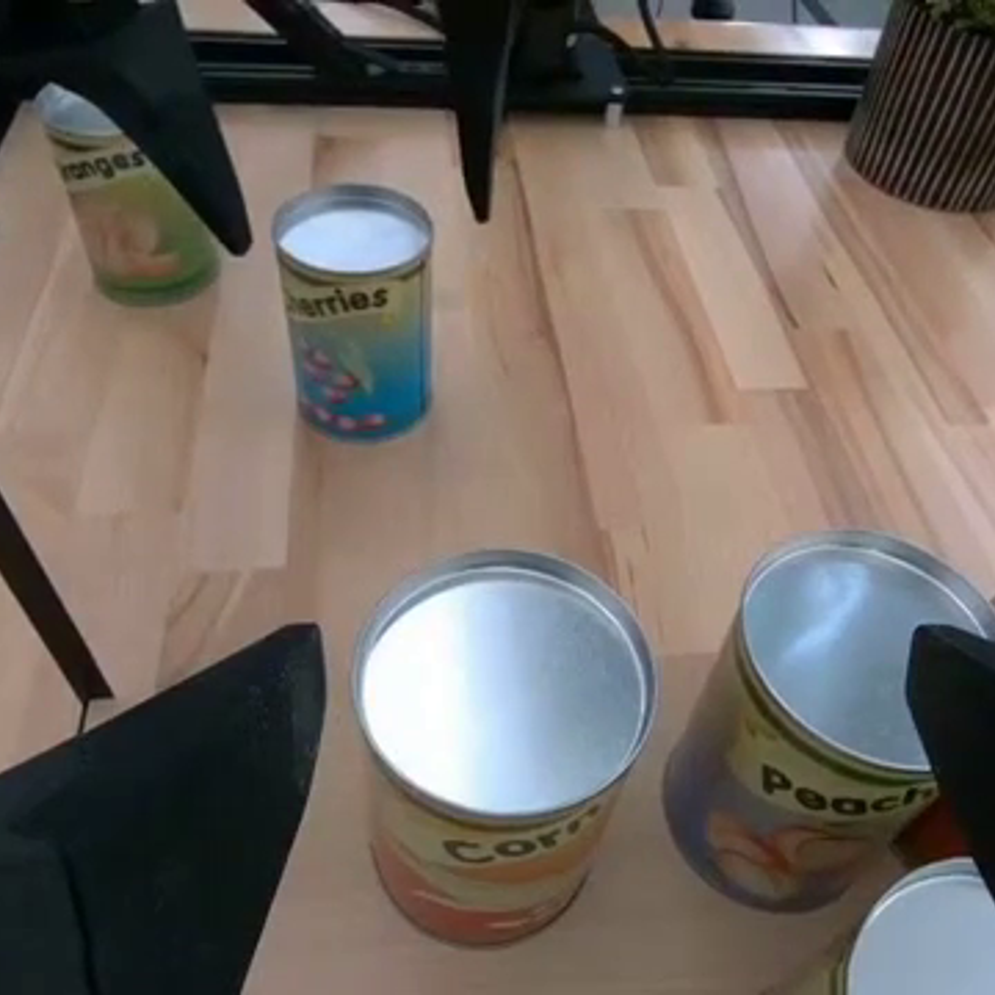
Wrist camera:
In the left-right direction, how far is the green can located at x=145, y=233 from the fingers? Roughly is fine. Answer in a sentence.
The side-to-side move that centers the gripper on the green can located at x=145, y=233 is 215 mm to the left.
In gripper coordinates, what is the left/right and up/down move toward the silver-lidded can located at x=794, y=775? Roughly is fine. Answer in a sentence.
The sideways and vertical offset from the gripper's axis to the silver-lidded can located at x=794, y=775 is 48 mm to the right and 80 mm down.
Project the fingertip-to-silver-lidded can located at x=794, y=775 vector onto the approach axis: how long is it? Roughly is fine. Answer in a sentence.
In the gripper's forward direction, the gap from the tips to the silver-lidded can located at x=794, y=775 measures 81 mm.
